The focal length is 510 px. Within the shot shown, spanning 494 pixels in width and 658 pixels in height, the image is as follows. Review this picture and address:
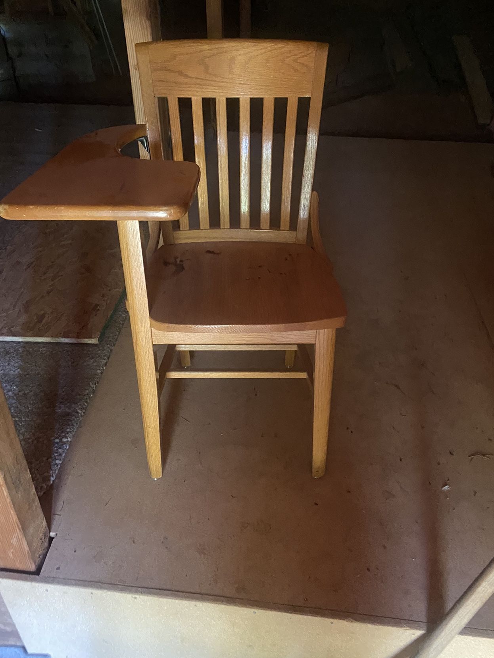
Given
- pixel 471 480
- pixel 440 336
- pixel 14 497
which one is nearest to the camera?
pixel 14 497

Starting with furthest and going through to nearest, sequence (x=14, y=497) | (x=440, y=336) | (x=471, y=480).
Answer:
(x=440, y=336) > (x=471, y=480) > (x=14, y=497)

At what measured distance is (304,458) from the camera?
1345 millimetres

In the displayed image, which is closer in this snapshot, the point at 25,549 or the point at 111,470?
the point at 25,549

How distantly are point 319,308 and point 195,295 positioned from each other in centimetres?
28

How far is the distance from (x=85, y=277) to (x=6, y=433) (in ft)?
3.79

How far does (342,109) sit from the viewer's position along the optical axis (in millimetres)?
4004

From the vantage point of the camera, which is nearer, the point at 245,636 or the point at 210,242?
the point at 245,636

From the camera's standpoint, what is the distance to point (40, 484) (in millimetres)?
1281

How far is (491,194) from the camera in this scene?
104 inches

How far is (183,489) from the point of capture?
4.17 feet

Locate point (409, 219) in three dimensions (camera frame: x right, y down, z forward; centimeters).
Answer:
(77, -52, 245)

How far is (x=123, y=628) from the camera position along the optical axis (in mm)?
1166

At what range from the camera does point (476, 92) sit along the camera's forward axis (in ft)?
13.1

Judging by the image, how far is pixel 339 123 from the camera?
382 centimetres

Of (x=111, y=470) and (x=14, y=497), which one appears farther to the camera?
(x=111, y=470)

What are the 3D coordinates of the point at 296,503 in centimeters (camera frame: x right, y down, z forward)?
(12, 42, 124)

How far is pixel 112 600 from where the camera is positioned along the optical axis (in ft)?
3.59

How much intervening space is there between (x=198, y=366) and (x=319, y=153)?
201 cm

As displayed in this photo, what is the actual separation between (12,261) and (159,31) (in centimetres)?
112

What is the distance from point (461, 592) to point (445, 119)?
3.64 metres

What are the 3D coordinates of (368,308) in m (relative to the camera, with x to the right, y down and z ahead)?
(0.44, -0.07, 1.87)

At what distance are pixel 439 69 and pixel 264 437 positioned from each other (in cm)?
437
